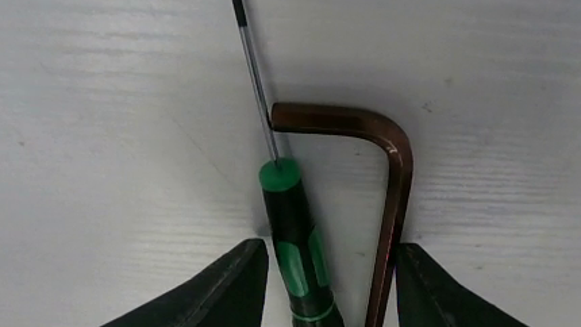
To slide the hex key at (391, 223) toward the green screwdriver at (299, 291), which way should I push it, left or right, from the camera's view? -> left
Looking from the camera, should the label 'the hex key at (391, 223) is on the right of the green screwdriver at (299, 291)' be rejected? -> no
